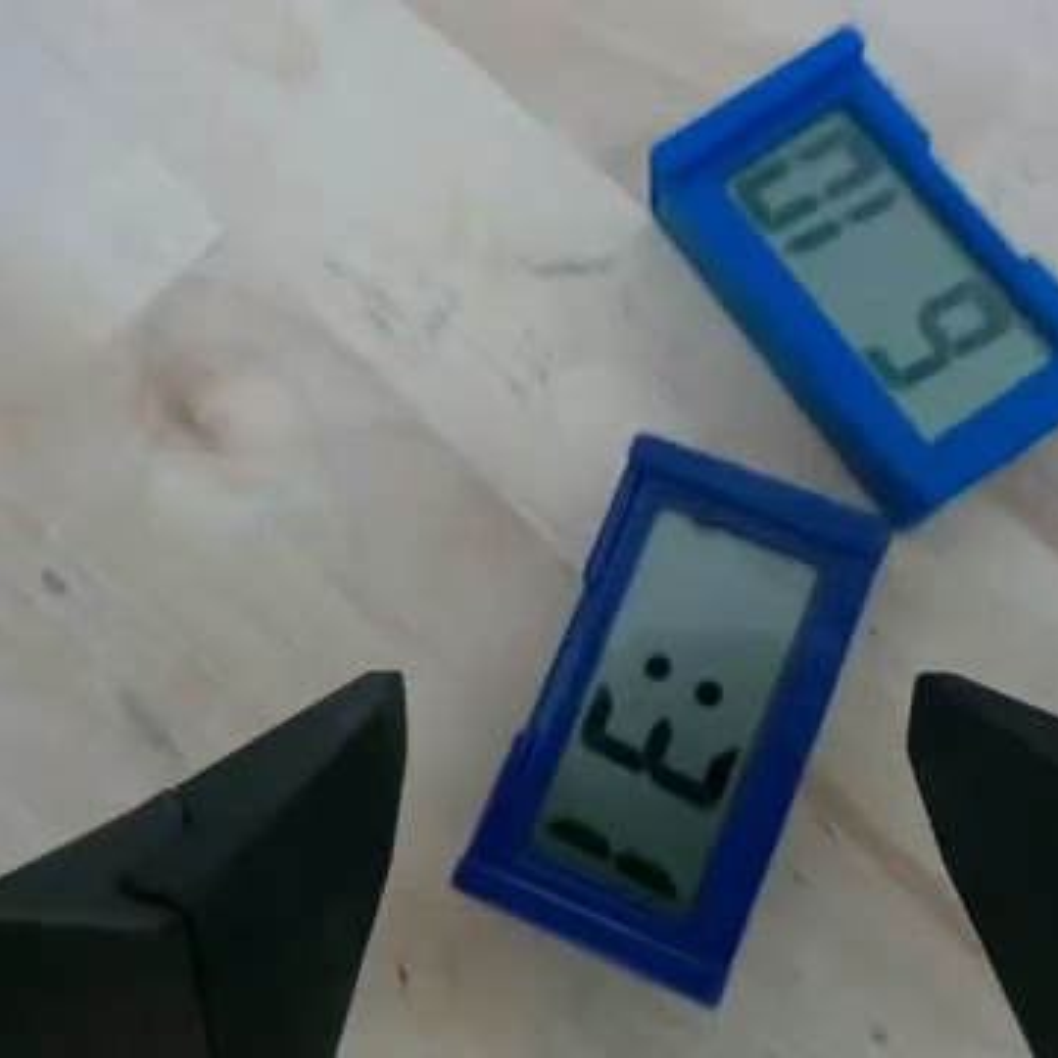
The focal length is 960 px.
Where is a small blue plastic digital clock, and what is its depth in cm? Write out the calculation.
Position in the image: (921, 333)
Edge pixels: (747, 93), (1023, 448)
Span in the image = sqrt((1023 - 747)**2 + (448 - 93)**2) = 450 px
Physical span ~ 6.1 cm
Depth = focal length * physical span / span in the image = 960 * 6.1 / 450 = 13.0 cm
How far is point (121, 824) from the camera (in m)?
0.069
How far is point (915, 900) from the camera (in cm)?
12.5
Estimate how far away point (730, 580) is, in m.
0.119
